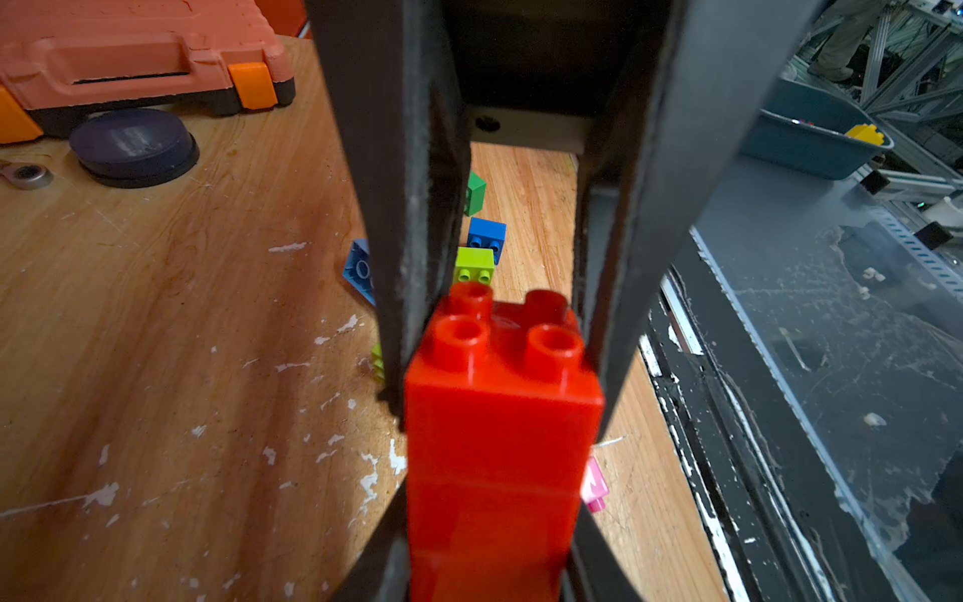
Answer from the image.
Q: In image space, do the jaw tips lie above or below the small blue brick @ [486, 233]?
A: Below.
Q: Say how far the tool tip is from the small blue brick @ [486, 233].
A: ~21.3 cm.
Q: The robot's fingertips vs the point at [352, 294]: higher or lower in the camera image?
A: Lower.
